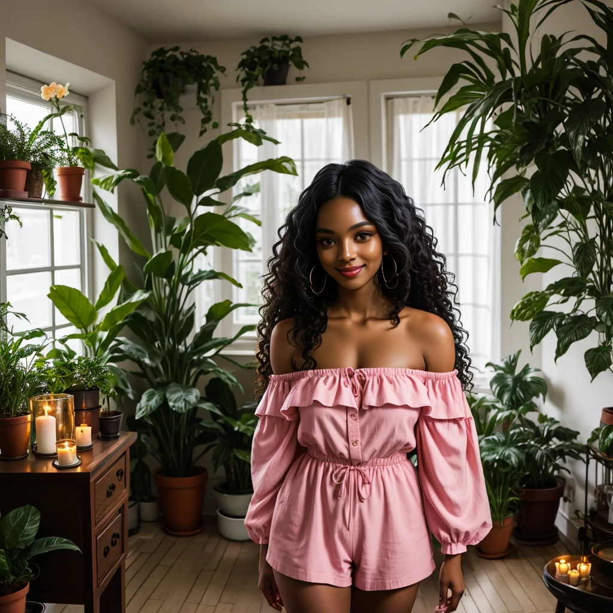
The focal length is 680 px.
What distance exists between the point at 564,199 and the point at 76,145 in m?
2.53

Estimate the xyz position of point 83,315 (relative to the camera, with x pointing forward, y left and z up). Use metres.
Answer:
(3.06, 1.01, -0.04)

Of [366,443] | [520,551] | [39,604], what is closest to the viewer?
[366,443]

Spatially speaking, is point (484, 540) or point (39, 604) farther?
point (484, 540)

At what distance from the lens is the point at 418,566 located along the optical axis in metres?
1.37

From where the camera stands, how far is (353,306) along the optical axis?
1477 millimetres

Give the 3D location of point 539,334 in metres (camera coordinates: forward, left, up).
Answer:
(2.18, -0.75, -0.09)

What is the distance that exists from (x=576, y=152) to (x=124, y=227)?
2.32 meters

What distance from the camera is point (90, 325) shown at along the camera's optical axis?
3238mm

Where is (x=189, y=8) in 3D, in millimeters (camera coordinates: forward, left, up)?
(3475, 602, 1531)

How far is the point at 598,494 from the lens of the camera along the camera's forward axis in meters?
2.62

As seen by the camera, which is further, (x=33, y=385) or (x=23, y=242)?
(x=23, y=242)

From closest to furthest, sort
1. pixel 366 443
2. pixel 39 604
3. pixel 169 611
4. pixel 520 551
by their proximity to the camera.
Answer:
pixel 366 443 < pixel 39 604 < pixel 169 611 < pixel 520 551

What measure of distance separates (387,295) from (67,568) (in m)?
1.42

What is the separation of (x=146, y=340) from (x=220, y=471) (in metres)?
1.07

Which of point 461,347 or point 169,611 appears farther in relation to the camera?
point 169,611

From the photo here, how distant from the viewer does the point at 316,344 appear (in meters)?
1.44

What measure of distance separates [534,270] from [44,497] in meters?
1.89

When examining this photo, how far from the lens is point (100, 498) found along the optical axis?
7.21 feet

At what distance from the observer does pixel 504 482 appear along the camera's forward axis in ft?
10.8

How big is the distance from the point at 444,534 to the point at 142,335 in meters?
2.47

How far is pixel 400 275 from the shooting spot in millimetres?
1457

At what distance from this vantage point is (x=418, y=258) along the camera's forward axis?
1.50 m
